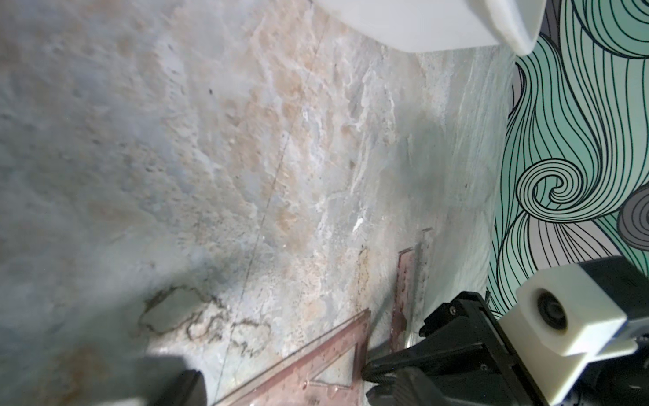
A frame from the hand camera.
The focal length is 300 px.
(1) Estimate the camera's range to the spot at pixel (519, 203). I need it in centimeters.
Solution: About 65.5cm.
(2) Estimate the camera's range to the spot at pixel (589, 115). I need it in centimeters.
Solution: About 57.7cm.
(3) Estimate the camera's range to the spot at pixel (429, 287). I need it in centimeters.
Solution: About 30.1cm.
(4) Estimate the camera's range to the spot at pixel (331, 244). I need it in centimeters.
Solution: About 15.2cm.
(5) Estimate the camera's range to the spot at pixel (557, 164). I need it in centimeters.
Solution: About 61.2cm.
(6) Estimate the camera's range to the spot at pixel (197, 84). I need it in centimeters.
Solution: About 8.6cm.
